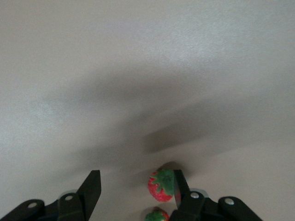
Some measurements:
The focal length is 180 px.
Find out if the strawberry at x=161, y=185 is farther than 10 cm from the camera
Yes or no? yes
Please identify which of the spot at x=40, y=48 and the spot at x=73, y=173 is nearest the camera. spot at x=40, y=48
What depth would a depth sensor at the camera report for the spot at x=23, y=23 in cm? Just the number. 17.4
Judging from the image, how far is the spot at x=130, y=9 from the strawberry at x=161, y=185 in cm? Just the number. 17.3
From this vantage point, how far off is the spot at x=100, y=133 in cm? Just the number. 19.5
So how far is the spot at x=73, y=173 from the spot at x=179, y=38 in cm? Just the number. 19.1
